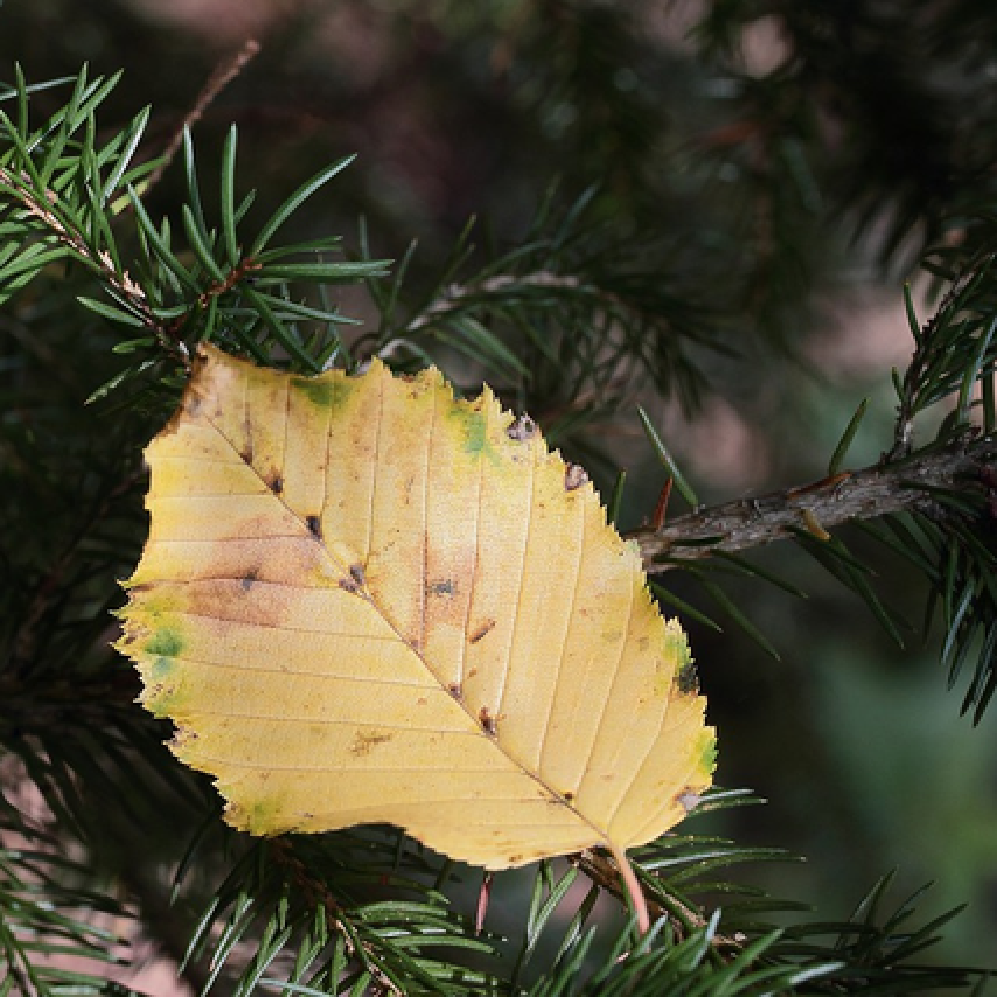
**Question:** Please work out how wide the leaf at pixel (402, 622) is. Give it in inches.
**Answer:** 1.9 in

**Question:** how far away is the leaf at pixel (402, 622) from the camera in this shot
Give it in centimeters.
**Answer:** 17.1 cm

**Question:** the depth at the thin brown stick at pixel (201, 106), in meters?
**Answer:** 0.197 m

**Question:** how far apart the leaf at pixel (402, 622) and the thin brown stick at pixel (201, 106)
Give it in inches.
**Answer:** 2.7 in

